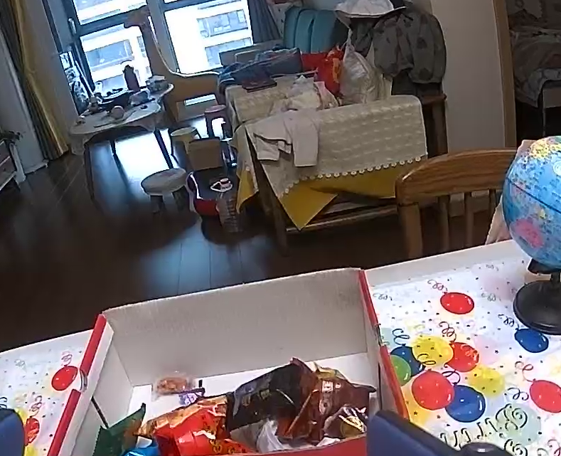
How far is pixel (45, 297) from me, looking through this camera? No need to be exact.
2.4 meters
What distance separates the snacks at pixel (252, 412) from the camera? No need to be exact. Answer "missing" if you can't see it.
0.4 meters
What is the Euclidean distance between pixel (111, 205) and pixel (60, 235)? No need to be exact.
0.4 meters
